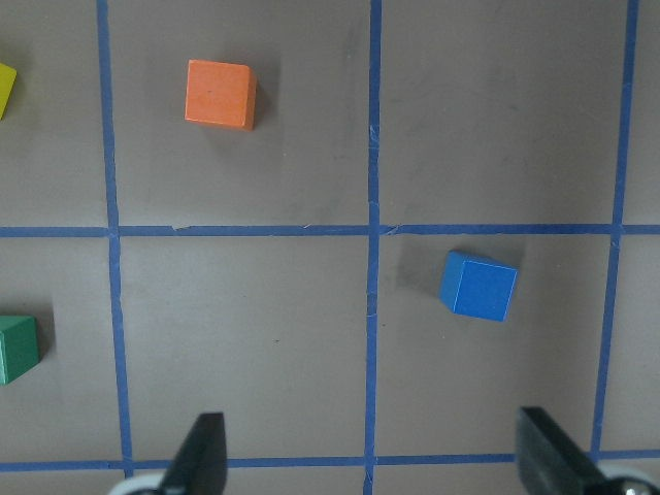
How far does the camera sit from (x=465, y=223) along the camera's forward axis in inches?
18.12

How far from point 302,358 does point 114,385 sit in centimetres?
18.7

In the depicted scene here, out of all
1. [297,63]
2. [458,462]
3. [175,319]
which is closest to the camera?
[297,63]

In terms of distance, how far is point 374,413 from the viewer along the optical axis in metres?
0.48

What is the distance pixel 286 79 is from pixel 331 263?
0.17m

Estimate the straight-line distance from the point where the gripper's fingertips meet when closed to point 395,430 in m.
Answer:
0.36

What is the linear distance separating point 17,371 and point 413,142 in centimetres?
41.6

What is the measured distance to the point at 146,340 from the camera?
467 mm

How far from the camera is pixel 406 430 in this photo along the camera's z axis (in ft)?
1.60

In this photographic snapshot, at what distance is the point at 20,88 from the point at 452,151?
397mm

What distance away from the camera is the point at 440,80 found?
1.443ft

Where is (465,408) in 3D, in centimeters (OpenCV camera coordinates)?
(13.6, 16.4, 48.8)

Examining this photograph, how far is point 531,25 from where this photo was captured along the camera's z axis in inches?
17.14

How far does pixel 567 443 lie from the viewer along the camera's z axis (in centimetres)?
12.0

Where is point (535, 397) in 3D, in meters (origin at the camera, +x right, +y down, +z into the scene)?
(0.208, 0.153, 0.489)

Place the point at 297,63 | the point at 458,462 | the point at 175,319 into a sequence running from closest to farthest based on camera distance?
the point at 297,63, the point at 175,319, the point at 458,462

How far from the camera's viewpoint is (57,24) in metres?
0.42

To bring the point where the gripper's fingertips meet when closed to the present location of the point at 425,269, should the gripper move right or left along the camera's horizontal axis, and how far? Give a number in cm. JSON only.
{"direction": "right", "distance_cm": 7.9}

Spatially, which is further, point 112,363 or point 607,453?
point 607,453

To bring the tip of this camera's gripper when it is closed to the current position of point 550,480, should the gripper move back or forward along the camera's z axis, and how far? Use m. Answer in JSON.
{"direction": "back", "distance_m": 0.038}

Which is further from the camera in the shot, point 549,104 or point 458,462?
point 458,462

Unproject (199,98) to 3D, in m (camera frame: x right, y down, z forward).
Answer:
(-0.107, -0.121, 0.389)

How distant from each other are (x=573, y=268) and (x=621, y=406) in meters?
0.16

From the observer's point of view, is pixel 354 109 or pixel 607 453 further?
pixel 607 453

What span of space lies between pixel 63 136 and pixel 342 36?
10.62 inches

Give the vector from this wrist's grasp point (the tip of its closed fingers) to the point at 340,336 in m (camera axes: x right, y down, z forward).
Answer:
(-0.003, 0.030, 0.312)

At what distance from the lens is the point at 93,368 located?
469 millimetres
